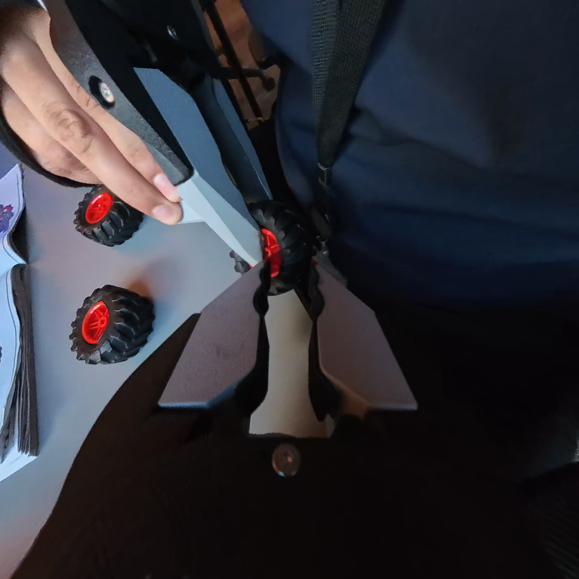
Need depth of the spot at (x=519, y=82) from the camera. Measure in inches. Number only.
3.4
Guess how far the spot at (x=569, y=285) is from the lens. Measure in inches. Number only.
5.4
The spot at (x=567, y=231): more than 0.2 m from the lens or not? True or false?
False.
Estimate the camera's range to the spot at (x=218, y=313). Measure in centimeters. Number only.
9.4
